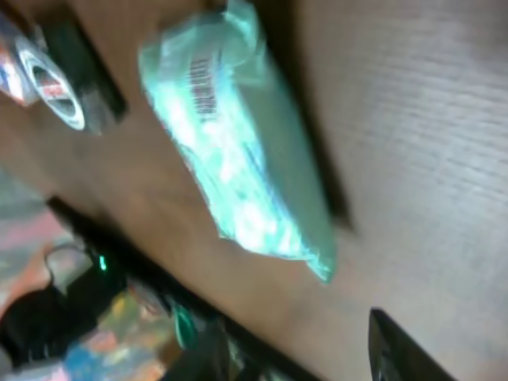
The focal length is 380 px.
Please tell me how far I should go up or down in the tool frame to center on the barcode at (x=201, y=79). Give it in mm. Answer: up 57 millimeters
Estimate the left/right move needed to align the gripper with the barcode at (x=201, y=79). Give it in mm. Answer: left 31 millimeters
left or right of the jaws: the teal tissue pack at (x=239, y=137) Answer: left
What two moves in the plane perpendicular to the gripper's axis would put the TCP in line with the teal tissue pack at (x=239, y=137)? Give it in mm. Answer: left 18 millimeters / up 36 millimeters
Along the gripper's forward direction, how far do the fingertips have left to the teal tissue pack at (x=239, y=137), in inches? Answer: around 2.6 inches
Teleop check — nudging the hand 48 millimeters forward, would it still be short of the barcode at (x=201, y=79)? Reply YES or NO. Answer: YES
